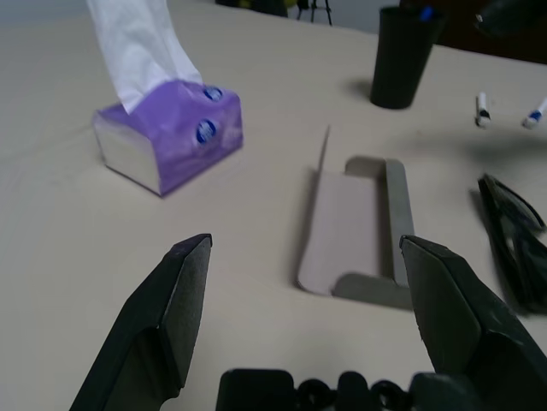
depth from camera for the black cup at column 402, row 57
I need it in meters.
0.423 m

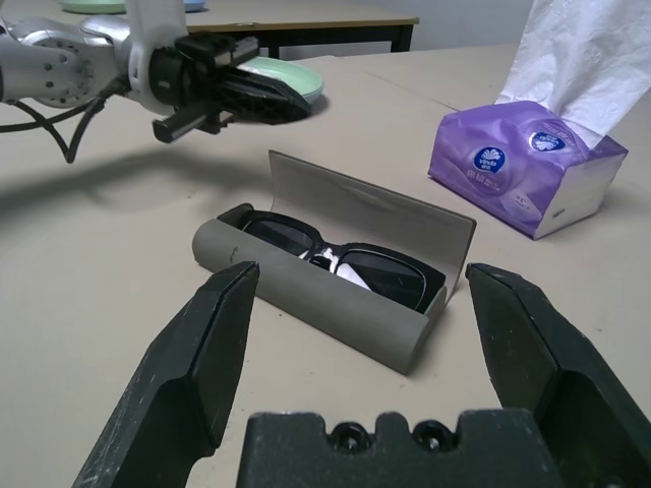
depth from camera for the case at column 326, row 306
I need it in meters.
0.216 m

